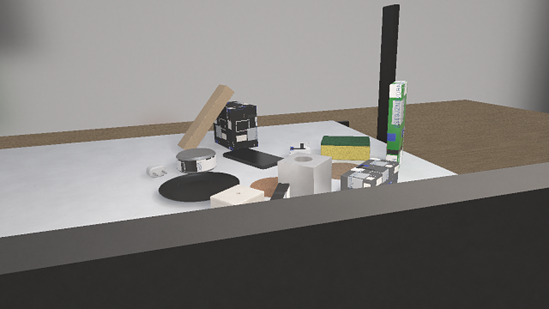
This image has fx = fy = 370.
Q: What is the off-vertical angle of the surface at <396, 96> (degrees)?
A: 0
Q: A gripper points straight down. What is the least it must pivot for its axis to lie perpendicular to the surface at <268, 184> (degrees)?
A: 0
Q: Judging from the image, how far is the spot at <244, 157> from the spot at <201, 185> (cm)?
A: 17.5
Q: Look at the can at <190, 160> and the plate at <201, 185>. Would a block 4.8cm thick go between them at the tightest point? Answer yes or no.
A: no
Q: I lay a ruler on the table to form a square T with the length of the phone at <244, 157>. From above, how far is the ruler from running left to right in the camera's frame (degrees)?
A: 42
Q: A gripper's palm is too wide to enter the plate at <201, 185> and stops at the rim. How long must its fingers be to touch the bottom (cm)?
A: 1.0
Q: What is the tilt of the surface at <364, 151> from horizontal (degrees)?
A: 89
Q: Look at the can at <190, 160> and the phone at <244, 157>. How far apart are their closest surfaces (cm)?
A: 4.4
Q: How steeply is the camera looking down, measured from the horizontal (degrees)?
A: 16
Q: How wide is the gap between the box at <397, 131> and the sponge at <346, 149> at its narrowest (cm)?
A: 4.4
